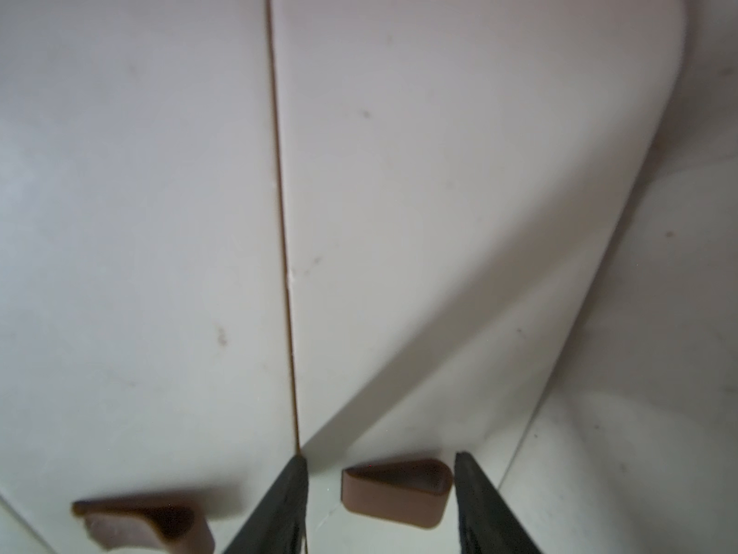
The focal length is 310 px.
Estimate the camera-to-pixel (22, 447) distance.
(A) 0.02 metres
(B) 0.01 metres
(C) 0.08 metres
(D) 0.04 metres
(C) 0.08 metres
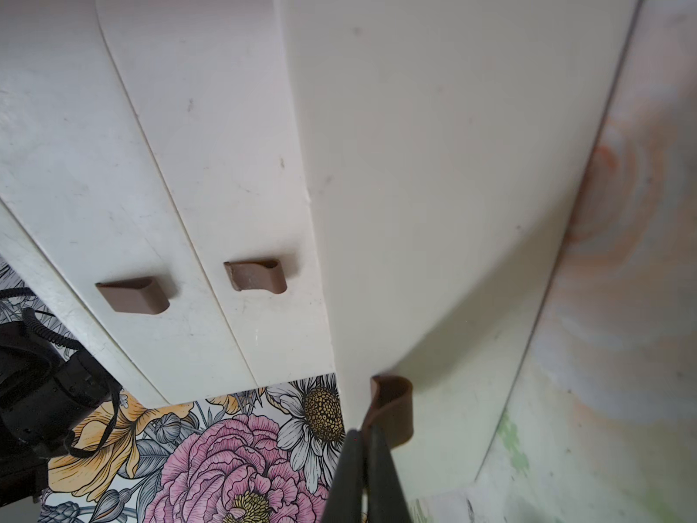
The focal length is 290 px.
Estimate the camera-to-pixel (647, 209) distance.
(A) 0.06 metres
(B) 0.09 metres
(A) 0.06 metres
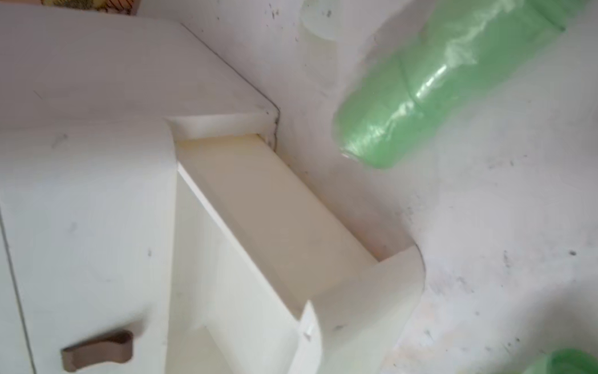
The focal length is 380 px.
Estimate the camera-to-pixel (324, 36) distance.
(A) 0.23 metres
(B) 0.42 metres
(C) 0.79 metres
(A) 0.23 metres
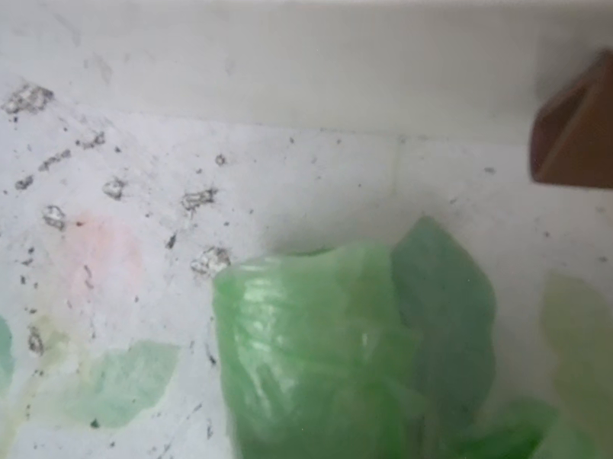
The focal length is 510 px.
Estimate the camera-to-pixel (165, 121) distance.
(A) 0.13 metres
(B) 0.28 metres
(A) 0.13 metres
